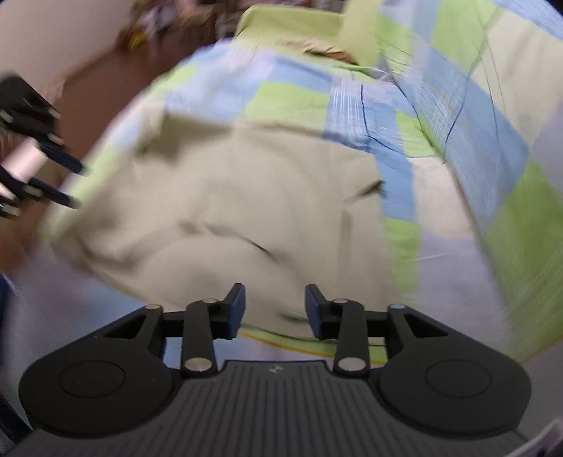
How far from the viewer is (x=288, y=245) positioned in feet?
0.81

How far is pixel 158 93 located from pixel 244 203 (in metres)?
0.38

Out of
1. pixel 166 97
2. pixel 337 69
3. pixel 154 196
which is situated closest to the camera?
pixel 154 196

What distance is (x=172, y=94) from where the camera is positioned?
44.6cm

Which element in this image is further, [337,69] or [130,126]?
[337,69]

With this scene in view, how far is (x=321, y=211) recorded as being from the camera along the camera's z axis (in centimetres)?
27.6

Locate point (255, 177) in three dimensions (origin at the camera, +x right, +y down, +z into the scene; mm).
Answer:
(-30, -66, 306)

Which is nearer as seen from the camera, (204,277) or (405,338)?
(405,338)

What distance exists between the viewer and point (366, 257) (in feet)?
0.80

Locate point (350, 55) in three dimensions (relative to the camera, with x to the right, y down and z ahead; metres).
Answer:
(0.270, -0.685, 0.811)

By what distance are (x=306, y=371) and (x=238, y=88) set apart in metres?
0.55

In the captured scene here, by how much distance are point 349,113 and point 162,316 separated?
474mm

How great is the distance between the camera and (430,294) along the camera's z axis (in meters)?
0.23

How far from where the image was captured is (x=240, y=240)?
24.8 centimetres

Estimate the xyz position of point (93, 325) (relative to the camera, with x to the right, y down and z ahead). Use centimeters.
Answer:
(-17.2, 8.5, 18.3)

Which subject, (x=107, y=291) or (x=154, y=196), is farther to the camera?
(x=154, y=196)

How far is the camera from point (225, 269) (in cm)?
22.7

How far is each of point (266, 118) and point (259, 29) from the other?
1.16 meters

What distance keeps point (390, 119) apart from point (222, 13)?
282.2 cm

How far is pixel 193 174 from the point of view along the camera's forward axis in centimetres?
30.8

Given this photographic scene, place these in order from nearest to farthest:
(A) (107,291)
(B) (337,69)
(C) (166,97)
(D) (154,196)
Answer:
1. (A) (107,291)
2. (D) (154,196)
3. (C) (166,97)
4. (B) (337,69)

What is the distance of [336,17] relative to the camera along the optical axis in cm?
101.7

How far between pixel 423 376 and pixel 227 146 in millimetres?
354
